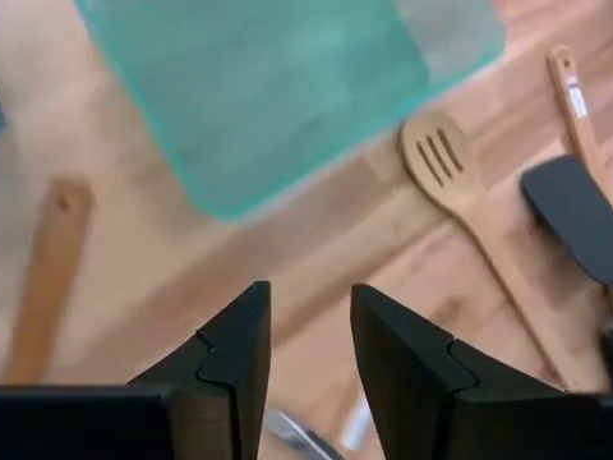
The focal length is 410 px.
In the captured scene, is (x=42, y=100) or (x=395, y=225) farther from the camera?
(x=395, y=225)

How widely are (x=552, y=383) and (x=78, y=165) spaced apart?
1.439 feet

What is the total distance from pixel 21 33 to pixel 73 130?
7.1 cm

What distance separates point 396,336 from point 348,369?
0.264 meters

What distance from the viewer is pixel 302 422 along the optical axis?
12.09 inches

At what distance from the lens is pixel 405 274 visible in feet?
1.140

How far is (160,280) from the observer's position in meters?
0.278

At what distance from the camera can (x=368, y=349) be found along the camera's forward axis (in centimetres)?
9.2

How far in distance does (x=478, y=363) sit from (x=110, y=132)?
0.903 feet

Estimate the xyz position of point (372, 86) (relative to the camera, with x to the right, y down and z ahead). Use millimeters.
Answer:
(54, -119, 348)

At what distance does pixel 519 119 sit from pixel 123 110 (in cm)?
34.9

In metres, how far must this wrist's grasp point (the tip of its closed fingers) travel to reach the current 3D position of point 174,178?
0.207

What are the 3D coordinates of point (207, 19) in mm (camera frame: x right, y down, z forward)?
(-74, -156, 302)

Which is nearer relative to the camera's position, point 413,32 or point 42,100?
point 42,100

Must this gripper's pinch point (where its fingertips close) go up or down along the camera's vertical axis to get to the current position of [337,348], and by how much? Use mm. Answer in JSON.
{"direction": "down", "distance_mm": 71}

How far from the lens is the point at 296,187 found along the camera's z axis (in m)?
0.318

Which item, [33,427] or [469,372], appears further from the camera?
[469,372]

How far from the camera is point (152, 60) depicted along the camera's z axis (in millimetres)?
285

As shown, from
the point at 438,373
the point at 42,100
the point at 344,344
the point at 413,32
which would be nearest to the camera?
the point at 438,373

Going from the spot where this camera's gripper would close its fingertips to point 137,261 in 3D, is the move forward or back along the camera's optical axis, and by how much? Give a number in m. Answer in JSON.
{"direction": "forward", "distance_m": 0.163}

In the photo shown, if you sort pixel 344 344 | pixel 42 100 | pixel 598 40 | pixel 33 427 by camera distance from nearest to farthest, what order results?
pixel 33 427 → pixel 42 100 → pixel 344 344 → pixel 598 40

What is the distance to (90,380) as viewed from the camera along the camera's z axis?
0.257 metres

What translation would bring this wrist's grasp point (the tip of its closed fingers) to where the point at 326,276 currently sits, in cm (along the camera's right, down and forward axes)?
(1.4, 1.6, 21.2)

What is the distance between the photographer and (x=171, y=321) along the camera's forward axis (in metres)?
0.279

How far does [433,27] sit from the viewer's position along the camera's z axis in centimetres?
37.3

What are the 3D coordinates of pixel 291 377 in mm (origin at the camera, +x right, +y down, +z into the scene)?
(-11, 110, 307)

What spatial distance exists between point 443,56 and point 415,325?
1.170 ft
